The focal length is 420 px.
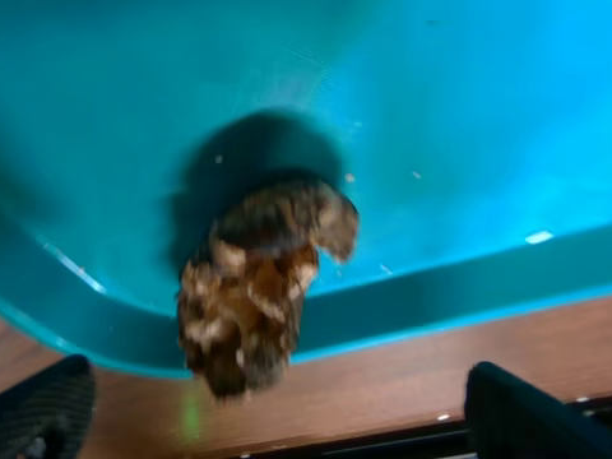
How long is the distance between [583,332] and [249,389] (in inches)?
6.25

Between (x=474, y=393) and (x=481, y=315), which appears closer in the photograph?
(x=474, y=393)

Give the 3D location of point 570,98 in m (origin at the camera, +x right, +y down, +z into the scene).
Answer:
(0.058, -0.029, 0.094)

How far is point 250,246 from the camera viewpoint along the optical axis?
8.6 centimetres

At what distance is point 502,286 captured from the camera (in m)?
0.130

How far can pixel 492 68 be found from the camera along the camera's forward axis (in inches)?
3.41

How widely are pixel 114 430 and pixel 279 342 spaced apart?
178 millimetres

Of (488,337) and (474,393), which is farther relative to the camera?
(488,337)

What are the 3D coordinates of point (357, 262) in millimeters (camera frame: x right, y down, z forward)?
(16, 10, 129)

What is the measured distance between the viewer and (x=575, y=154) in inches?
4.18

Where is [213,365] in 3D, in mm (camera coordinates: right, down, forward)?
(-23, 34, 103)

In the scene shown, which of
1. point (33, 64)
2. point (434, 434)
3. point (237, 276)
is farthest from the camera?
point (434, 434)

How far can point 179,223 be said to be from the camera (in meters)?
0.108

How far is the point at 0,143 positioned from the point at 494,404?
11.7cm

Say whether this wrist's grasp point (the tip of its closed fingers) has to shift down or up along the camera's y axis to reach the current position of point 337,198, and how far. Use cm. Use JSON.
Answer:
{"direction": "up", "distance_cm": 4.1}

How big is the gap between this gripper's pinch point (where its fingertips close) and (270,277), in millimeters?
23

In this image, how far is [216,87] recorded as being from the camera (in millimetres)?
82

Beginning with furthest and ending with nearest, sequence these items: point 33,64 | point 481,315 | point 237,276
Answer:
point 481,315 > point 237,276 > point 33,64

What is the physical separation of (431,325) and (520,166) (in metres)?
0.054

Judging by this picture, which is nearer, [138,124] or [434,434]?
[138,124]

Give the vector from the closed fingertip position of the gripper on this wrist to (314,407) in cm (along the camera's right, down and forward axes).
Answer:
(1.1, 6.0, 12.4)

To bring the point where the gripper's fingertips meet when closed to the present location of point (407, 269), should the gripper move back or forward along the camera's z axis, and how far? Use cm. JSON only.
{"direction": "forward", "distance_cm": 4.0}

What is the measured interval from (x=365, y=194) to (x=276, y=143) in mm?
28

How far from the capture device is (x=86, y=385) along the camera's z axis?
89 mm

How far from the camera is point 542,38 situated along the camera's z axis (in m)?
0.083

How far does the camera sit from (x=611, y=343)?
197 mm

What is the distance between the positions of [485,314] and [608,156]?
0.054m
